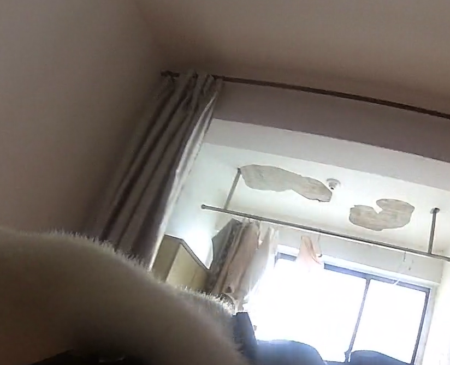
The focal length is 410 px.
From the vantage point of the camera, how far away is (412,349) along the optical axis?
8.614 feet

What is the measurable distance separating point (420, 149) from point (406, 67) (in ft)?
1.393

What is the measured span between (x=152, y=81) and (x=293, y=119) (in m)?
0.891

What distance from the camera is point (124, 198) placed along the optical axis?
2058mm

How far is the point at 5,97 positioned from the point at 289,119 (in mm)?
1428

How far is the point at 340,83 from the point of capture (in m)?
2.146

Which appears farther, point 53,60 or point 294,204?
point 294,204

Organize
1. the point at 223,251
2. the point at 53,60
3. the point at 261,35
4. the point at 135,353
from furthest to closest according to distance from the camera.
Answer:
the point at 223,251 → the point at 261,35 → the point at 53,60 → the point at 135,353

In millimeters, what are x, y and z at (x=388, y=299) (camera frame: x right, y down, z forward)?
(1276, 874, 2899)

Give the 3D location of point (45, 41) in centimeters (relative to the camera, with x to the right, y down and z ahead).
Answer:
(-75.3, -62.4, 155.2)

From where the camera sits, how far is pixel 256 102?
2.334 metres

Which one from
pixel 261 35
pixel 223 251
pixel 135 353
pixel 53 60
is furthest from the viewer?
pixel 223 251

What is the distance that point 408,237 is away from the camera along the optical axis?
287.9 cm

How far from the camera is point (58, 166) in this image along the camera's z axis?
182.6 cm

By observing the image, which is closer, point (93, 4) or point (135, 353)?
point (135, 353)

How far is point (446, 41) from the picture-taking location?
5.382ft

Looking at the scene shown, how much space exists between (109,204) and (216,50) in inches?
40.83

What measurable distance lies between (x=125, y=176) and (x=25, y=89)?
75.9cm

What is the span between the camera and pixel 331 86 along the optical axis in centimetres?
219.4

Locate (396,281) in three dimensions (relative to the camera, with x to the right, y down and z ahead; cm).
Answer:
(135.4, 74.8, 295.4)

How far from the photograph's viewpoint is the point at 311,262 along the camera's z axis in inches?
117.05

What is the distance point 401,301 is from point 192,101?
84.16 inches

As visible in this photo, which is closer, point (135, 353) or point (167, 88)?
point (135, 353)
